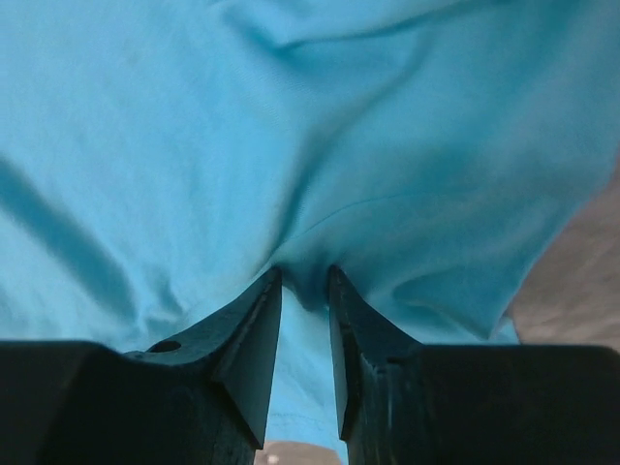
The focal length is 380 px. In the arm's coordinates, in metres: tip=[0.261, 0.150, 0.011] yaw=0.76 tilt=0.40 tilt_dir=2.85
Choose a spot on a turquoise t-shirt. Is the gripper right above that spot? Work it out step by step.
Turquoise t-shirt: pixel (291, 126)
Going straight down, the gripper lands at: (304, 278)
Gap right in the image ≈ -0.003 m
Gap up in the image ≈ 0.059 m
Image right, in the arm's axes = (cos(yaw), sin(yaw)) = (cos(0.76), sin(0.76)) = (0.725, 0.689)
Image up, in the arm's axes = (-sin(yaw), cos(yaw)) = (-0.689, 0.725)
Move = gap right × image right + gap up × image up = -0.003 × (0.725, 0.689) + 0.059 × (-0.689, 0.725) = (-0.043, 0.041) m
New position = tip + move = (0.261, 0.150) + (-0.043, 0.041) = (0.218, 0.191) m
Length of the move = √((-0.043)² + 0.041²) = 0.059 m
Lined up (within 0.02 m)? 0.059 ≥ 0.02, so no
